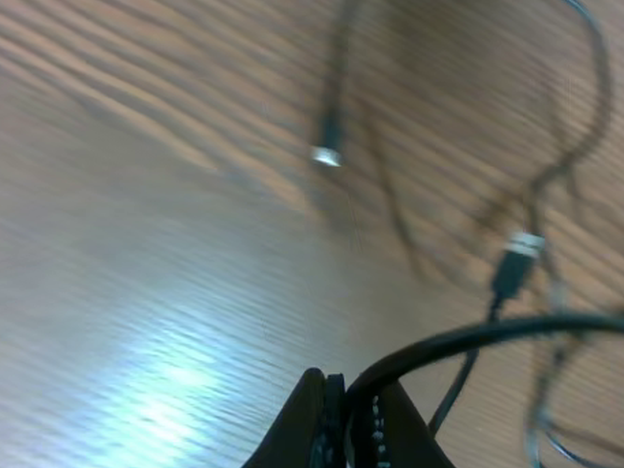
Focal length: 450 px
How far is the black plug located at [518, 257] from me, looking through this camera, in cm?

Looks like 24.1cm.

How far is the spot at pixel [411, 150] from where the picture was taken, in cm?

It's 23.6cm away.

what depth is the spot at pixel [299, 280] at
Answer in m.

The camera is 0.236m from the spot at pixel [299, 280].

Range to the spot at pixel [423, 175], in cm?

The depth is 23.7cm.

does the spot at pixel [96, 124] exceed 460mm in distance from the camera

No

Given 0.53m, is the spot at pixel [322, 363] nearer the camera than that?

Yes

